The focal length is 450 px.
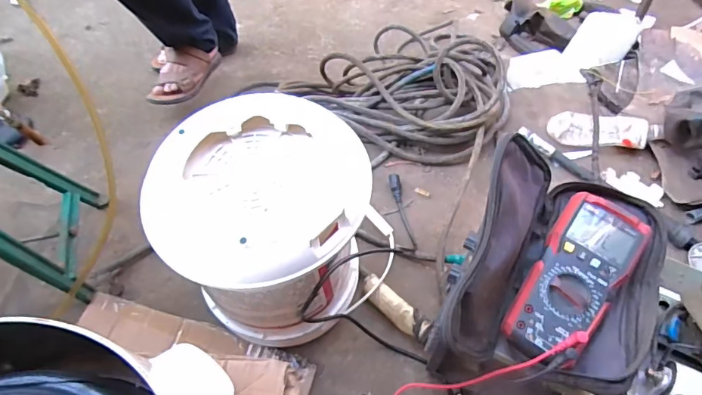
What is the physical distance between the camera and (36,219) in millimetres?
791

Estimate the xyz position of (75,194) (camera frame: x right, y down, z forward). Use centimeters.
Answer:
(-46.2, -0.6, 75.1)

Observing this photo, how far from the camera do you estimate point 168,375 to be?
42.4cm

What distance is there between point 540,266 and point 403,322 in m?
0.278

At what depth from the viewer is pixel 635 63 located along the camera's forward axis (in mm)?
1087

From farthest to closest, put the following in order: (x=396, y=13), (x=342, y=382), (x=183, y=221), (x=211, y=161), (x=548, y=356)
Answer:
(x=396, y=13), (x=342, y=382), (x=211, y=161), (x=183, y=221), (x=548, y=356)

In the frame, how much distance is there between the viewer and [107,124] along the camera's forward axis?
42.80 inches

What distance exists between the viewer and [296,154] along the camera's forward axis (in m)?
0.545

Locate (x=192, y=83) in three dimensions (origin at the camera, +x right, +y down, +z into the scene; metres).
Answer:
(-0.385, -0.276, 1.089)

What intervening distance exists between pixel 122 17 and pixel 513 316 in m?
1.436

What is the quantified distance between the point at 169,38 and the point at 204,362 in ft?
2.817

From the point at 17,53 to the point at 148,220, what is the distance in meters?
1.069

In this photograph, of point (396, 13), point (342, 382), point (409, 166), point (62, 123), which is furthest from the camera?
point (396, 13)

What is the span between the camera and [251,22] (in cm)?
142.8

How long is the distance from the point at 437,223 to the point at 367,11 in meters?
0.983

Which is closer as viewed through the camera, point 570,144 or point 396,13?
point 570,144

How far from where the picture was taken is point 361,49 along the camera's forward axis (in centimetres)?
135.4

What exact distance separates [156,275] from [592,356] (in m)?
0.651

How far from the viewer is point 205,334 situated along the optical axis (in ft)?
2.199

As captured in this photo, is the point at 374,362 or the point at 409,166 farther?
the point at 409,166

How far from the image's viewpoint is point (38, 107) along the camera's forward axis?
1091 mm

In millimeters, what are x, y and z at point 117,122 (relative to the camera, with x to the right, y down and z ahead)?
(-572, -184, 1098)

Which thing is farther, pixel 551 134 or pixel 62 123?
pixel 62 123
